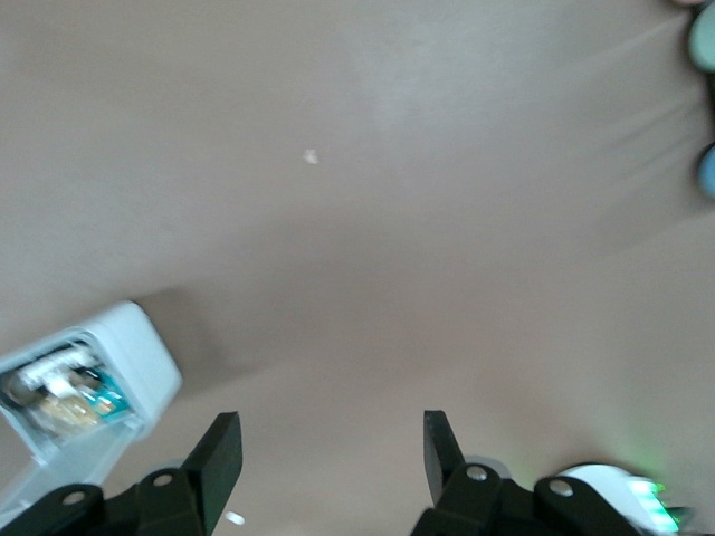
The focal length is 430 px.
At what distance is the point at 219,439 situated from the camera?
13.2 centimetres

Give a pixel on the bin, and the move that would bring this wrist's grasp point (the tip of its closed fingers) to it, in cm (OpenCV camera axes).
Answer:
[146,357], offset (-26.1, 5.3, 38.4)

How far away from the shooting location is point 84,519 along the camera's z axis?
0.323 feet

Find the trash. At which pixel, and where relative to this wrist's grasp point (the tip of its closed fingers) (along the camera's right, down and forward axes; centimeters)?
(62, 391), offset (-33.8, 8.3, 33.7)

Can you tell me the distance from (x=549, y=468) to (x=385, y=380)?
1.010 feet

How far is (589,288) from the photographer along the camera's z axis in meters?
0.596

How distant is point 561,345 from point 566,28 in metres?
0.414

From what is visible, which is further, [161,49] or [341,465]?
[341,465]

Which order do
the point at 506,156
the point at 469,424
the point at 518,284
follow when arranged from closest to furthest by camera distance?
the point at 506,156, the point at 518,284, the point at 469,424

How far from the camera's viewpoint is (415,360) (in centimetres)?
62.6

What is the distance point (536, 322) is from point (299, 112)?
428mm

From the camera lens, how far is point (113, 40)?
0.506 m

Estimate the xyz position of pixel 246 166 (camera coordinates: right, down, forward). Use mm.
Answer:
(-144, -130, 547)

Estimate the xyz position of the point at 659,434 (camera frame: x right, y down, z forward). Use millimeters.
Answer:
(465, 257, 665)

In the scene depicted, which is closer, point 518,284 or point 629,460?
point 518,284

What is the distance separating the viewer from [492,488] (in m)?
0.104

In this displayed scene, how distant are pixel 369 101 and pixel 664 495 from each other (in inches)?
30.29

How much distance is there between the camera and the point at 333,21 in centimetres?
50.2

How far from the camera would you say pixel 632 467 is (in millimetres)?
681
